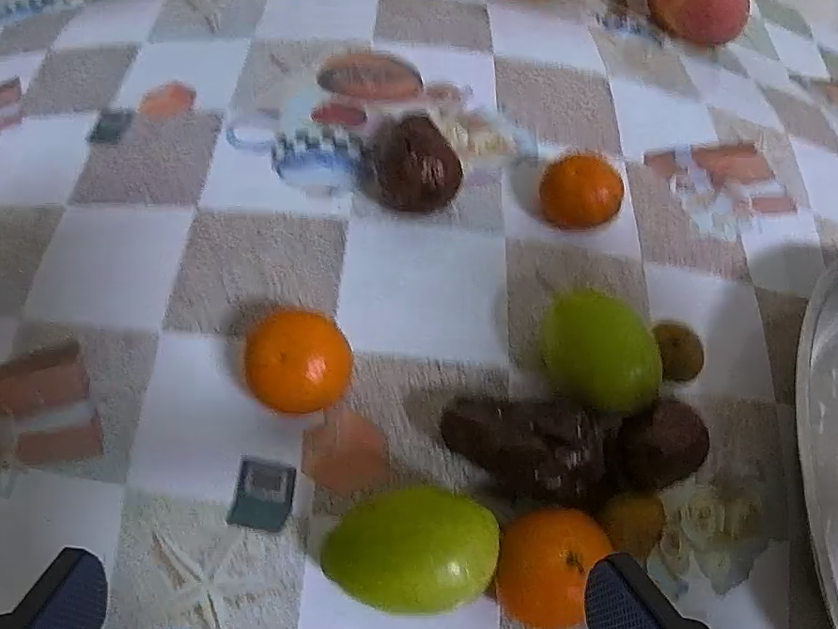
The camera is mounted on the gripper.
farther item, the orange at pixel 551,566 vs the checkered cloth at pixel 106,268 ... The checkered cloth
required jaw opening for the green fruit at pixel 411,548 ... 2.1 inches
